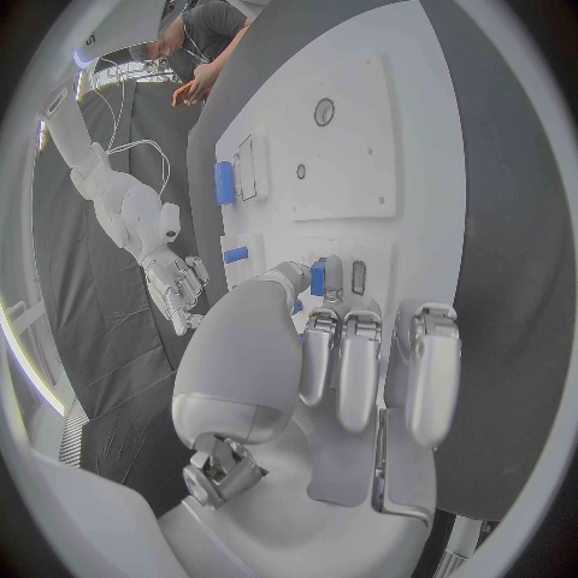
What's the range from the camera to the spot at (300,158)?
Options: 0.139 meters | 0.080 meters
0.139 meters

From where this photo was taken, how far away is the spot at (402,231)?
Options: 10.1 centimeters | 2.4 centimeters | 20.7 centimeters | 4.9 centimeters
10.1 centimeters

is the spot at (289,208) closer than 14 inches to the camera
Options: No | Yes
Yes

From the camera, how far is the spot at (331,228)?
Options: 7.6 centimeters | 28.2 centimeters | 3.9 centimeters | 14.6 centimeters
14.6 centimeters

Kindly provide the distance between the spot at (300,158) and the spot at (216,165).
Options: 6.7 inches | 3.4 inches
6.7 inches

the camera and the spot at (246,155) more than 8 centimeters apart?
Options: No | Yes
Yes

